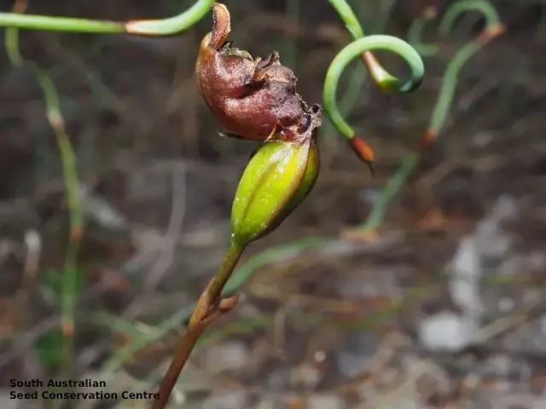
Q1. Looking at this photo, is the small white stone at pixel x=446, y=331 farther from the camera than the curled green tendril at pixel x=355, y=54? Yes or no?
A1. yes

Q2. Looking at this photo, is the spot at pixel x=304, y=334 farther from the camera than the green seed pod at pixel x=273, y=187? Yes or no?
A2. yes

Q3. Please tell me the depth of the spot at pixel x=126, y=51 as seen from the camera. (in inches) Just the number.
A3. 7.3

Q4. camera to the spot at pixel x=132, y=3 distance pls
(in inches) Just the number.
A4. 7.2

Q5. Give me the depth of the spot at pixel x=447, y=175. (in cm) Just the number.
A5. 18.9

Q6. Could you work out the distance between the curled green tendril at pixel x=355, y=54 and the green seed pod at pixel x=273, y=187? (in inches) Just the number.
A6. 0.6

